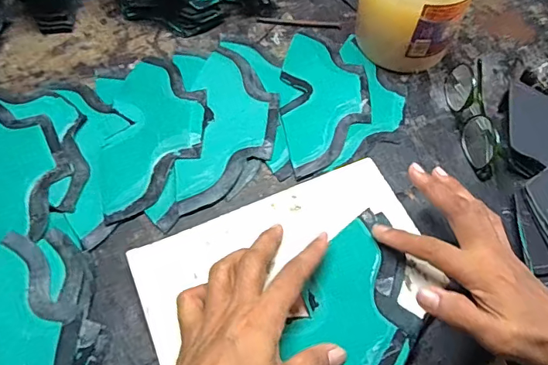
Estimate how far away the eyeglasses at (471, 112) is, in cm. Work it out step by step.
Edges: (460, 63), (488, 180)
True size: about 12.3 cm
Apparent size = sqrt((488 - 460)^2 + (180 - 63)^2) = 120 px
Focal length: about 450 px
Distance = focal length * true size / apparent size = 450 * 12.3 / 120 = 46.1 cm
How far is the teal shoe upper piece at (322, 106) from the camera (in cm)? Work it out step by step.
Edges: (302, 34), (299, 178)
True size: about 15.1 cm
Apparent size = sqrt((302 - 299)^2 + (178 - 34)^2) = 144 px
Distance = focal length * true size / apparent size = 450 * 15.1 / 144 = 47.2 cm
